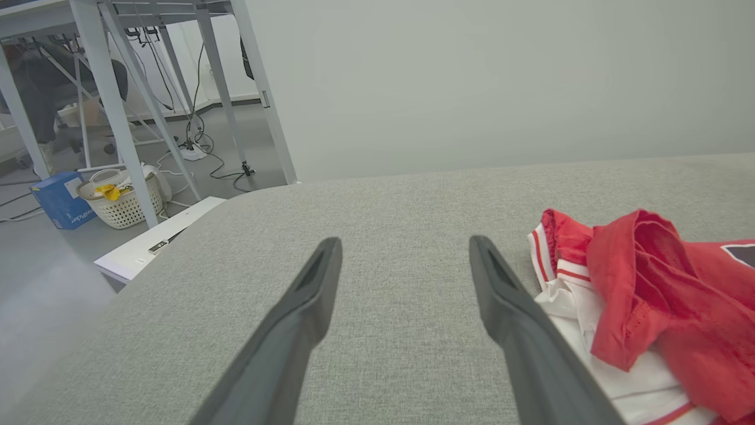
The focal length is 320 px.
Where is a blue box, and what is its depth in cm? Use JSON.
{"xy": [69, 211], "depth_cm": 105.2}
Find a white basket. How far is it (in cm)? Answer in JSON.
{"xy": [121, 213], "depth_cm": 101.0}
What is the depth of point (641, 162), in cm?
38.4
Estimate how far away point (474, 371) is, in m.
0.188
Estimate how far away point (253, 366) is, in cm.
6.5
